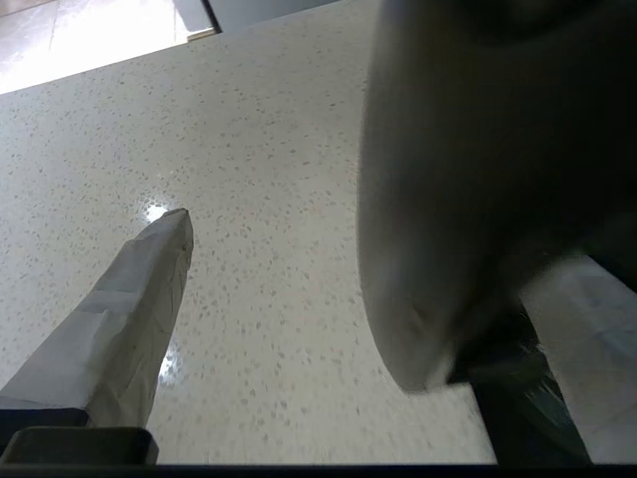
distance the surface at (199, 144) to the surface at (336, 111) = 10.9 centimeters
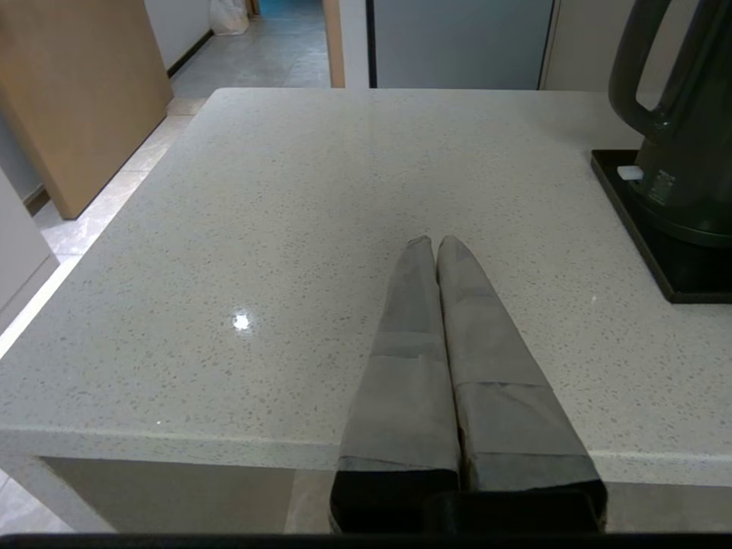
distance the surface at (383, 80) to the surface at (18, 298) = 131.8 centimeters
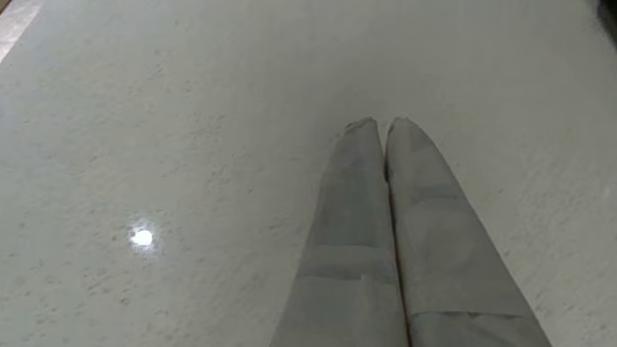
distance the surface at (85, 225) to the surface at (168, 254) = 6.6 centimeters
